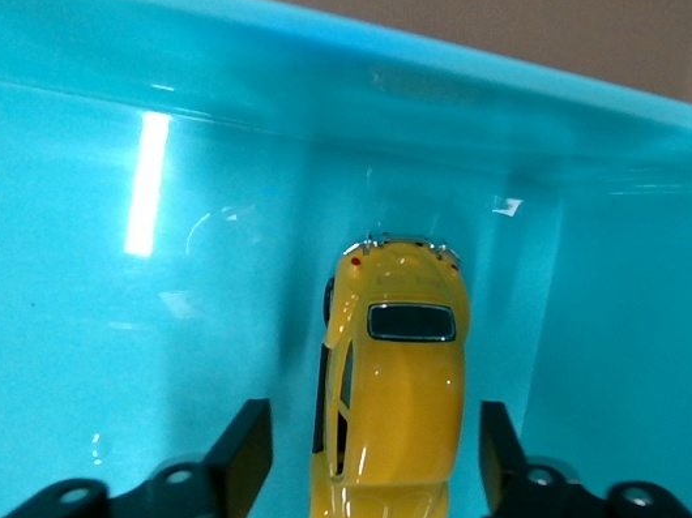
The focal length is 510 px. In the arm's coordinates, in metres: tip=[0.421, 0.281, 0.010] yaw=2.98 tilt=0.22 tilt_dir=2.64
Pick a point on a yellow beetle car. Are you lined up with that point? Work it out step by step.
Yellow beetle car: at (396, 308)
Going straight down, the gripper lands at: (375, 423)
Error right in the image ≈ 0.005 m
Error up in the image ≈ 0.043 m
Image right, in the arm's axes = (cos(yaw), sin(yaw)) = (cos(2.98), sin(2.98)) = (-0.987, 0.161)
Image up, in the arm's axes = (-sin(yaw), cos(yaw)) = (-0.161, -0.987)
Move = error right × image right + error up × image up = 0.005 × (-0.987, 0.161) + 0.043 × (-0.161, -0.987) = (-0.012, -0.042) m
Target = tip + move = (0.421, 0.281) + (-0.012, -0.042) = (0.409, 0.239) m
Distance to move = √((-0.012)² + (-0.042)²) = 0.044 m
Lined up (within 0.02 m)? 0.044 ≥ 0.02, so no
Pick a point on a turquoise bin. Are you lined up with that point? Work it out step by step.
Turquoise bin: at (196, 138)
Going straight down, the gripper lands at: (375, 423)
Error right in the image ≈ -0.051 m
Error up in the image ≈ 0.093 m
Image right, in the arm's axes = (cos(yaw), sin(yaw)) = (cos(2.98), sin(2.98)) = (-0.987, 0.161)
Image up, in the arm's axes = (-sin(yaw), cos(yaw)) = (-0.161, -0.987)
Move = error right × image right + error up × image up = -0.051 × (-0.987, 0.161) + 0.093 × (-0.161, -0.987) = (0.035, -0.100) m
Target = tip + move = (0.421, 0.281) + (0.035, -0.100) = (0.456, 0.181) m
Distance to move = √(0.035² + (-0.100)²) = 0.106 m
Lined up (within 0.02 m)? 0.106 ≥ 0.02, so no
